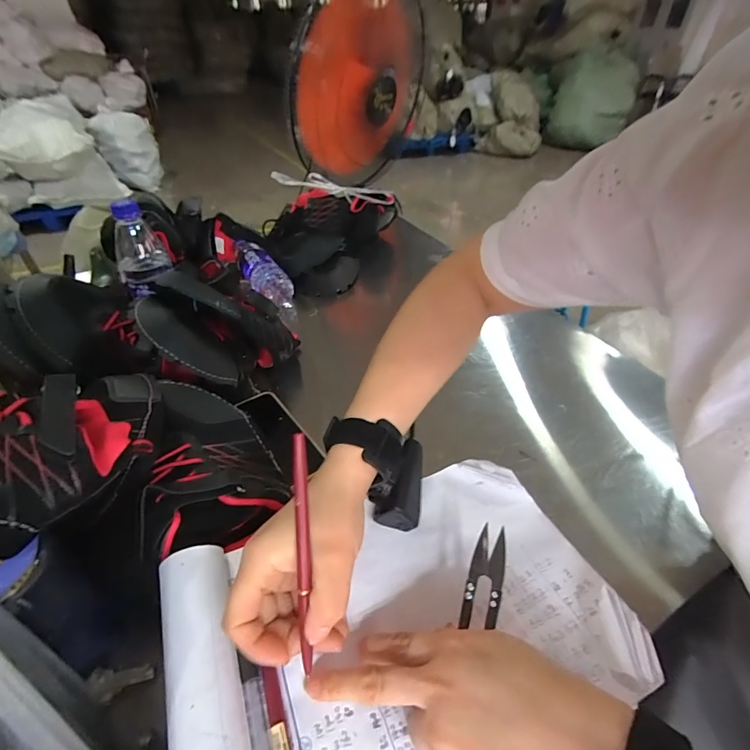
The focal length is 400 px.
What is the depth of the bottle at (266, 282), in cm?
78.3
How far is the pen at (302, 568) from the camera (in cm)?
23.7
